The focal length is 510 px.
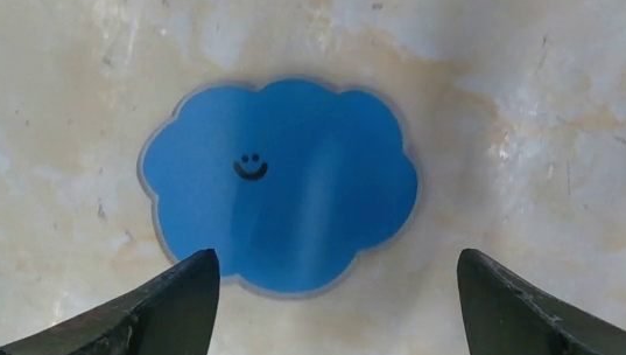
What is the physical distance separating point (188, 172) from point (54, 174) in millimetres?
46

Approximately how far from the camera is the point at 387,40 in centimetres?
14.5

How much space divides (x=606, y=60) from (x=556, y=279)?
0.070 m

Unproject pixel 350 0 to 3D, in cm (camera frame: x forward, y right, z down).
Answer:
(14.4, 1.1, -5.0)

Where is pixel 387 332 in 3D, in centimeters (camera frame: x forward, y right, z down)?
(17.3, 2.6, 5.4)

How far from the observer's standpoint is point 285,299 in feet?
0.573

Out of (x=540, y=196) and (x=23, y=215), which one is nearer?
(x=540, y=196)

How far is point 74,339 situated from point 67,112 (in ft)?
0.335

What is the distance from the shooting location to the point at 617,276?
0.155 meters

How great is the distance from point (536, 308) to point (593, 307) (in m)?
0.086

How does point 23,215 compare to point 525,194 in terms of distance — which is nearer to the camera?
point 525,194

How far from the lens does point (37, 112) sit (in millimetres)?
167

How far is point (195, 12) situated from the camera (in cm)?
15.1

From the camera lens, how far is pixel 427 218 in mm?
159

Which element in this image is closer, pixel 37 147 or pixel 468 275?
pixel 468 275

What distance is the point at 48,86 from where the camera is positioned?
164 millimetres

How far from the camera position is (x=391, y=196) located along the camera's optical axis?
0.520 ft
